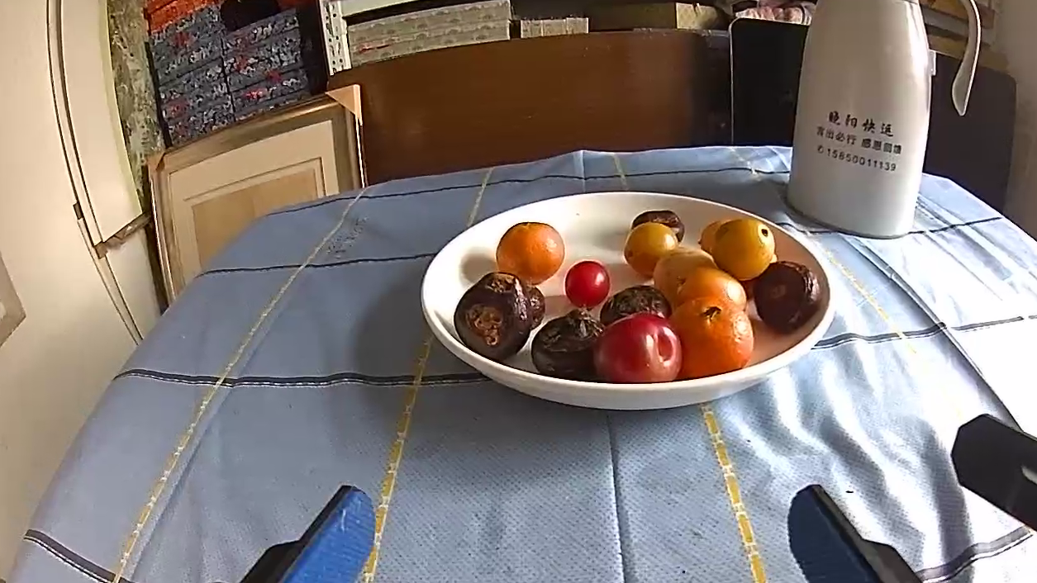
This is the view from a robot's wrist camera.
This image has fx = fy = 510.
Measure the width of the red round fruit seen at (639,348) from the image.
3.9 centimetres.
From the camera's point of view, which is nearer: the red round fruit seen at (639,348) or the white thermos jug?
The red round fruit.
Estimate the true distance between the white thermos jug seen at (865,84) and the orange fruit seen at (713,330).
31.4 centimetres.
